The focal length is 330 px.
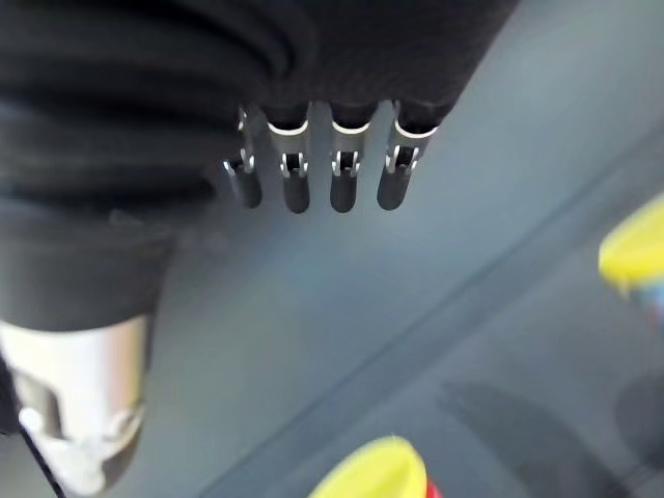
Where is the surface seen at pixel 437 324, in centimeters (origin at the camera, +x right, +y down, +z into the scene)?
(13.7, 6.7, 37.2)

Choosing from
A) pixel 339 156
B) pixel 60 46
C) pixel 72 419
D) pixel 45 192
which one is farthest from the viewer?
pixel 339 156

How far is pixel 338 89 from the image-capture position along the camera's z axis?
0.062 meters

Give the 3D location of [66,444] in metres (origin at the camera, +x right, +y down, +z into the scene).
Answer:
(-0.095, 0.069, 0.125)

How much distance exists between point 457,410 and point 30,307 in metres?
0.389

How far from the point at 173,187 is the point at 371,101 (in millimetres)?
44

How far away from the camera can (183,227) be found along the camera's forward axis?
7.2 cm

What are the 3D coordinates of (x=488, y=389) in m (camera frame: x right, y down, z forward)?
(0.186, 0.135, 0.356)

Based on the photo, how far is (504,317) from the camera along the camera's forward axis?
362mm

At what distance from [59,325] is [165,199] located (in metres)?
0.053

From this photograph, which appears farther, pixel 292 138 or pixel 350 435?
pixel 350 435

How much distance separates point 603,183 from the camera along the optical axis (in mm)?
346

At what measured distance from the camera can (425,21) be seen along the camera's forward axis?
0.051 m

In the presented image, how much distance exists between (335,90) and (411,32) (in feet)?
0.051

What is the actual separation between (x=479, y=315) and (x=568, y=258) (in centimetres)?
10.8

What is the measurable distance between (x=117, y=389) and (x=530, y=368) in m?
0.381

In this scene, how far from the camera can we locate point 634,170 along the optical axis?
0.341 metres

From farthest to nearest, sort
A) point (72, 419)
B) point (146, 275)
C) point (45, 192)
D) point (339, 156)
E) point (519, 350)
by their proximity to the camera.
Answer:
1. point (519, 350)
2. point (339, 156)
3. point (72, 419)
4. point (146, 275)
5. point (45, 192)

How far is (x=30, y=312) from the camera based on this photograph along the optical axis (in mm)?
83

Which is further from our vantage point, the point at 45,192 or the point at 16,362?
the point at 16,362

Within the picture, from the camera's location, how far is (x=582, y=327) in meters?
0.338

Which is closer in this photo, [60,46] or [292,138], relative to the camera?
[60,46]

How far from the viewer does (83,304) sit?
0.283 ft
